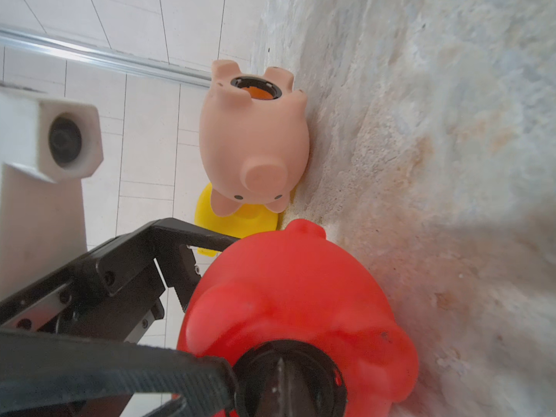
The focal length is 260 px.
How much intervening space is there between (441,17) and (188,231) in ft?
0.575

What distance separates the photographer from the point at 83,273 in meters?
0.130

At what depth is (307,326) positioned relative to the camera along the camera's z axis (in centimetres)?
8.7

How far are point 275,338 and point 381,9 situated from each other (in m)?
0.179

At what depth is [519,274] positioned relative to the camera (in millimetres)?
80

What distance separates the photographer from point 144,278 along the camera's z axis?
6.80 inches

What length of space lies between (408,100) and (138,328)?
0.662ft

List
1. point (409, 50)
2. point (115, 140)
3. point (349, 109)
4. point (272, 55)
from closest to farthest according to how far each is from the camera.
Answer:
point (409, 50)
point (349, 109)
point (272, 55)
point (115, 140)

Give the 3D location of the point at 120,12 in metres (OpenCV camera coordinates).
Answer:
(-0.340, -0.395, 0.597)

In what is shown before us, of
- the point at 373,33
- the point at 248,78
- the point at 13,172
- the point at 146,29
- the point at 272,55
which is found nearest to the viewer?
the point at 13,172

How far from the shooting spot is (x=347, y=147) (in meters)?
0.185

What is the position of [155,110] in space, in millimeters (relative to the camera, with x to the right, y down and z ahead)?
(-341, -253, 752)

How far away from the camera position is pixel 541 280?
7.4 cm

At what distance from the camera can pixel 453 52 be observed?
111 mm

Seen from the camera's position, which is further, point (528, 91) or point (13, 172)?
point (13, 172)

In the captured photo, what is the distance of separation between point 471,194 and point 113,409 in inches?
6.45

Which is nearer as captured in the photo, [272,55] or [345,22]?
[345,22]

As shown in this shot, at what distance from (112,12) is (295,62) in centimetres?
53.3

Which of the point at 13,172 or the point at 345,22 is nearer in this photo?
the point at 13,172

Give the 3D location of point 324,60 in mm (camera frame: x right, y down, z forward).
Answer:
(41, -119, 231)

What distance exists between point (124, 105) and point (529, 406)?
883mm

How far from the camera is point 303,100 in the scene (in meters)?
0.220

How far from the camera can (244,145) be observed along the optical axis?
209mm
